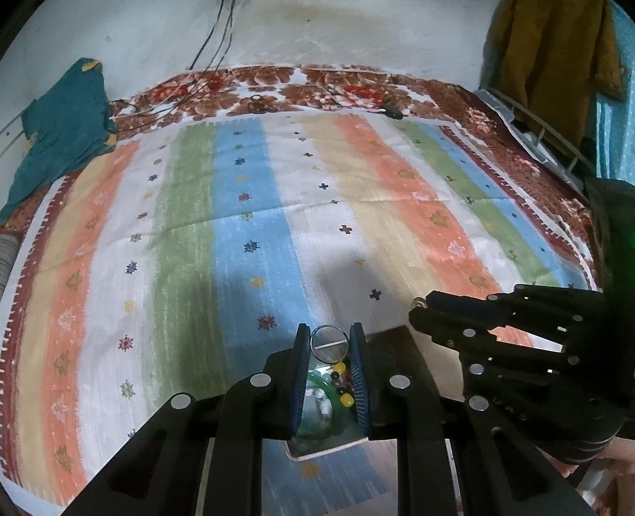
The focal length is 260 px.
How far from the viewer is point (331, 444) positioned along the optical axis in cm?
20.9

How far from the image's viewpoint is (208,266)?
331 mm

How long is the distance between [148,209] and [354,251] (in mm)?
360

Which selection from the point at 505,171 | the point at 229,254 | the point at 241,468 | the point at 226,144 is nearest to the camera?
the point at 241,468

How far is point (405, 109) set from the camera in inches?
30.82

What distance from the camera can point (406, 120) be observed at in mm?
738

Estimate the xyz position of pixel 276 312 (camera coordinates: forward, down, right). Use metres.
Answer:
(0.305, 0.065, -0.049)

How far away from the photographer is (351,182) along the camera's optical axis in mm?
472

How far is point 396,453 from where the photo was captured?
200 mm

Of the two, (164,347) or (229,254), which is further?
(229,254)

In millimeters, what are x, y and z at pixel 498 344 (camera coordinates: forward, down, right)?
(102, 42, 90)

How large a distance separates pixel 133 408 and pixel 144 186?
404 millimetres

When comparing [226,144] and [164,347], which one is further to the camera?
[226,144]

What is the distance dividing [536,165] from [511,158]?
0.15m

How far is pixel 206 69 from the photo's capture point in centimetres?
71.1

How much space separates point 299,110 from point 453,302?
715mm

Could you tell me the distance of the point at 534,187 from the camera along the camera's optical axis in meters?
0.62

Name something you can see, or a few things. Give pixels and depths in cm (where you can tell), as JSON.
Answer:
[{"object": "silver ring", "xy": [329, 344]}, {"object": "green bangle", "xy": [324, 386]}, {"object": "striped bedspread", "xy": [240, 226], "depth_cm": 38.1}, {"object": "box", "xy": [324, 449], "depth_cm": 20.5}]
